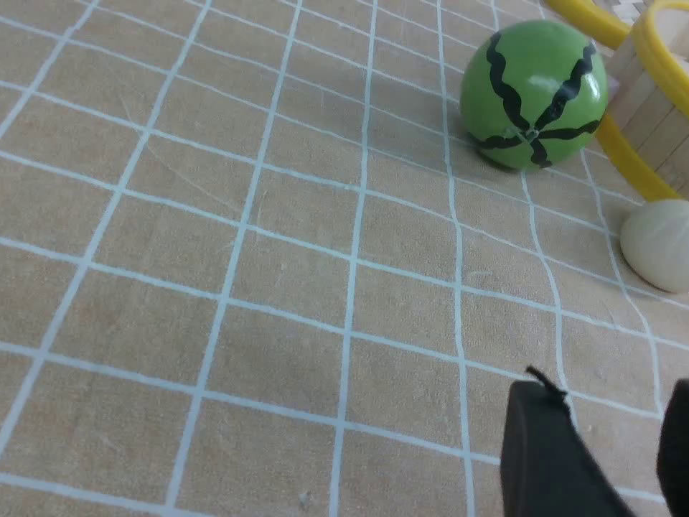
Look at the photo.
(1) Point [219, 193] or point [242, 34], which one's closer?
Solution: point [219, 193]
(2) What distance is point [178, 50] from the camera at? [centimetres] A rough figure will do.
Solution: 32
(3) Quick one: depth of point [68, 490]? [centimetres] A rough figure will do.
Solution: 17
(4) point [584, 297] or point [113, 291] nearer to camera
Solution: point [113, 291]
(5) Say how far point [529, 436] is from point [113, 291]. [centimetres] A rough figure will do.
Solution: 16
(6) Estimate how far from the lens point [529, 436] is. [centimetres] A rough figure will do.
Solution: 9
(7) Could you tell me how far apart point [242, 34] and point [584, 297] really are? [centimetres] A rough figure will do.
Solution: 22
